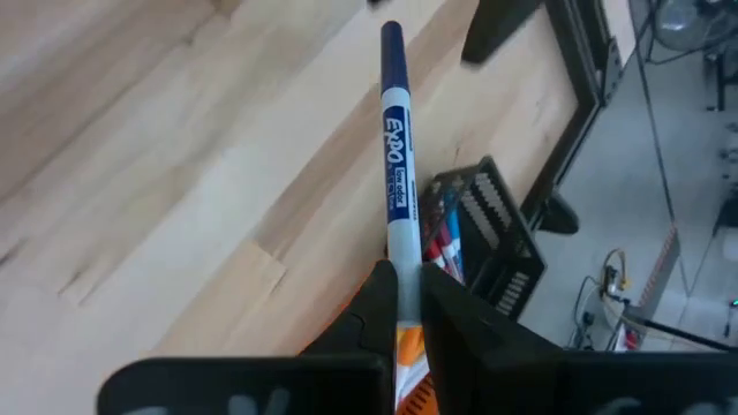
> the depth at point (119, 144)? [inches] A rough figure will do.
7 in, roughly.
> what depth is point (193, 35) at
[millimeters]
199 mm.
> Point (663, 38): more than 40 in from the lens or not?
Yes
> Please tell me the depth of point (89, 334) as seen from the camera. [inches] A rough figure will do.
8 in, roughly.
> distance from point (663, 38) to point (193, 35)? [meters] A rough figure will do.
About 3.30 m apart.
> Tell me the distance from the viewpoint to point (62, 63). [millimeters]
169 mm, roughly.
